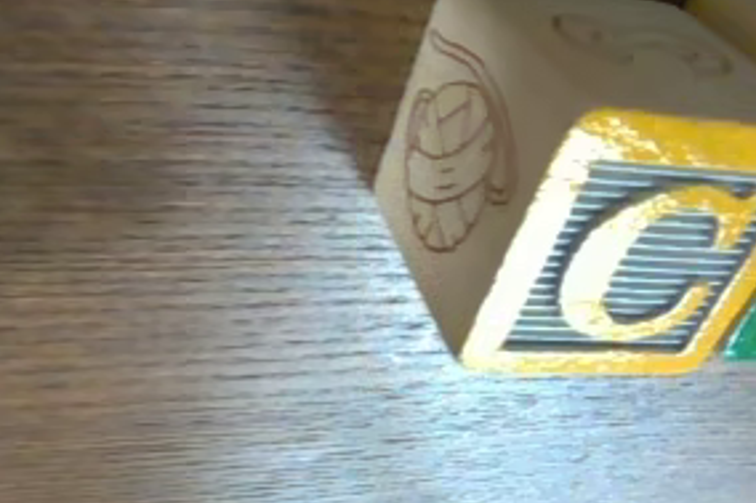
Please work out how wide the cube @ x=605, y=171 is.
1.6 inches wide.
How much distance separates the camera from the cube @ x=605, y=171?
It's roughly 2.8 inches from the lens.
